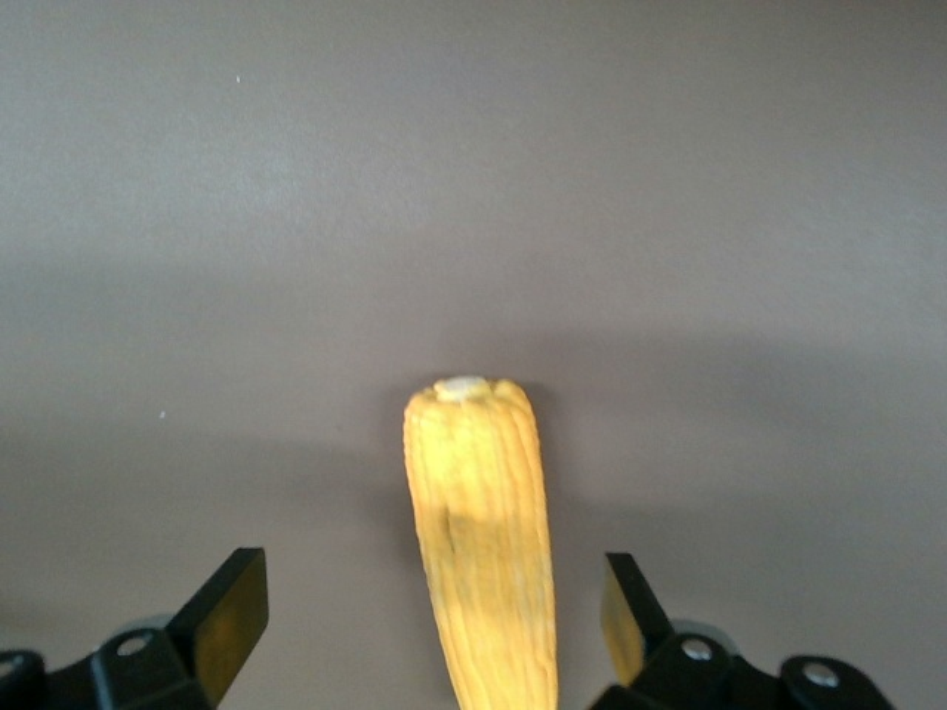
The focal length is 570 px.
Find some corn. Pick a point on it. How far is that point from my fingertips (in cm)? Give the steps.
Where the fingertips would meet: at (439, 565), depth ≈ 16.4 cm
Corn: at (471, 440), depth ≈ 20.2 cm
Forward = object depth - fingertip depth = 20.2 - 16.4 = 3.8 cm
Right of the fingertips ≈ 0.9 cm
Down from the fingertips ≈ -3.1 cm
Straight-line distance = sqrt(forward^2 + right^2 + down^2) = sqrt(3.8^2 + 0.9^2 + (-3.1)^2) = 5.0 cm
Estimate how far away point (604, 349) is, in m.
0.237
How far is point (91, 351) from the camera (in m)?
0.252
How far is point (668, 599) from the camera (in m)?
0.252
